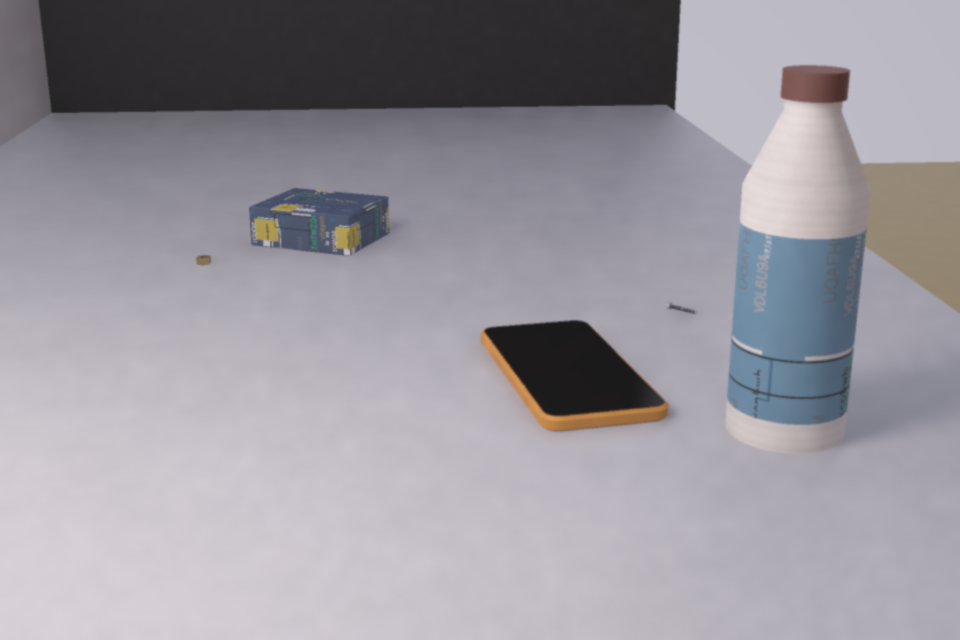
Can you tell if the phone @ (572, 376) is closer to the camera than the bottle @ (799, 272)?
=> no
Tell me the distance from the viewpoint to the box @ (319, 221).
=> It's 90.8 cm away.
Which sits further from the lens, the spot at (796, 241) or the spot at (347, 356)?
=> I'd go with the spot at (347, 356).
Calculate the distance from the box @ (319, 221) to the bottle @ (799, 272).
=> I get 44.5 cm.
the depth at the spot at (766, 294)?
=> I'd estimate 56.6 cm.
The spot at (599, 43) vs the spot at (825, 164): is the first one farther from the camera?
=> yes
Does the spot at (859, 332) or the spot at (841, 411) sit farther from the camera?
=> The spot at (859, 332) lies farther out.
